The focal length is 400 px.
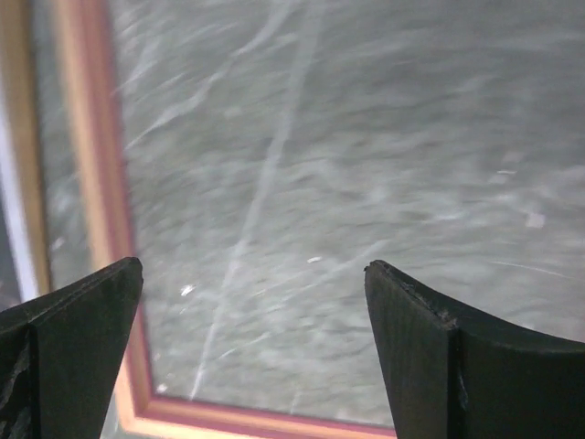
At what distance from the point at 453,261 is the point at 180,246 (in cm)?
18.1

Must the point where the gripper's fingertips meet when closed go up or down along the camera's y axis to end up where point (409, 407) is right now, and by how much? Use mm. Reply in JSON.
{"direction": "down", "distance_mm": 32}

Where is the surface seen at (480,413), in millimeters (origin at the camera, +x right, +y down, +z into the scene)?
(33, 35, 72)

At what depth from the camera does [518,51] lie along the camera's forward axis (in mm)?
213

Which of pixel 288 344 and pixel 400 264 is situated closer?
pixel 400 264

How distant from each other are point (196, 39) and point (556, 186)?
22.6cm

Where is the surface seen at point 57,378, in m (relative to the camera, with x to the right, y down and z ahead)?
(-0.054, 0.037, 0.088)

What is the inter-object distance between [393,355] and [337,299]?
0.149 meters

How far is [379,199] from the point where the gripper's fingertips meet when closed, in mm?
122

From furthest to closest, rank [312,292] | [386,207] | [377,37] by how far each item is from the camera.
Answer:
1. [312,292]
2. [386,207]
3. [377,37]

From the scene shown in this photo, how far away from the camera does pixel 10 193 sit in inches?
11.57

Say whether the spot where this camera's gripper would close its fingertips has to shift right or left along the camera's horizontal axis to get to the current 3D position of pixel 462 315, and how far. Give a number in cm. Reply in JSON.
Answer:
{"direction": "right", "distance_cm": 5.3}

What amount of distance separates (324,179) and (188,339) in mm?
161

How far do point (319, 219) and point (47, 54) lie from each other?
0.218 metres

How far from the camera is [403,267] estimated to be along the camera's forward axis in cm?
25.3

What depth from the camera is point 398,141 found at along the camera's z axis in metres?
0.235

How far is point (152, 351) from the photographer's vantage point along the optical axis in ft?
1.014

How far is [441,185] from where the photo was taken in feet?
0.777

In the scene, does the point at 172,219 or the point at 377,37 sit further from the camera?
the point at 172,219

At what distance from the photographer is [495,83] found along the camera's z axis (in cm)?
21.9

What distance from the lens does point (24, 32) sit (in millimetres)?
259

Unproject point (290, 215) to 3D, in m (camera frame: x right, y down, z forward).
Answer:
(-0.002, -0.003, 0.259)

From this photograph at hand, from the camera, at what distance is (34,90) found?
271 millimetres

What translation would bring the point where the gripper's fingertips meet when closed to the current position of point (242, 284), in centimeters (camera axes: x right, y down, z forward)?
(-2.0, 2.8, 13.0)

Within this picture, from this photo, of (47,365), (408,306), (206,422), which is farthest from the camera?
(206,422)

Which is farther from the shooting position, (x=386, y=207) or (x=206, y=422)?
(x=206, y=422)

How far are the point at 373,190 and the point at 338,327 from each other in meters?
0.097
